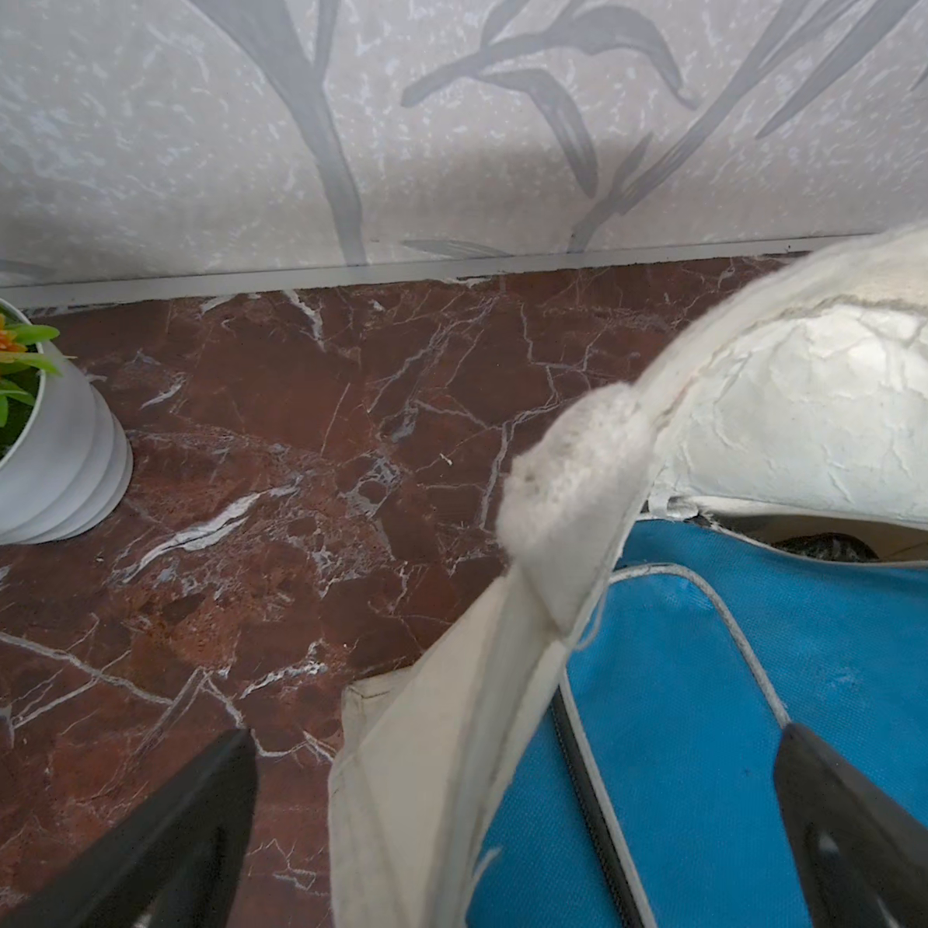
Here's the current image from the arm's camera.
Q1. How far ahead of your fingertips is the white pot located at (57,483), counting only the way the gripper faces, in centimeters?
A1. 20.0 centimeters

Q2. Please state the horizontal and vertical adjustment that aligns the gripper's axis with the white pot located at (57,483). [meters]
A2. 0.261 meters to the left; 0.059 meters down

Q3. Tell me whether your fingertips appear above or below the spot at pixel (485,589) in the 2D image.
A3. below

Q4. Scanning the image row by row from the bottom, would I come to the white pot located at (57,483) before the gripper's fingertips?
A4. no

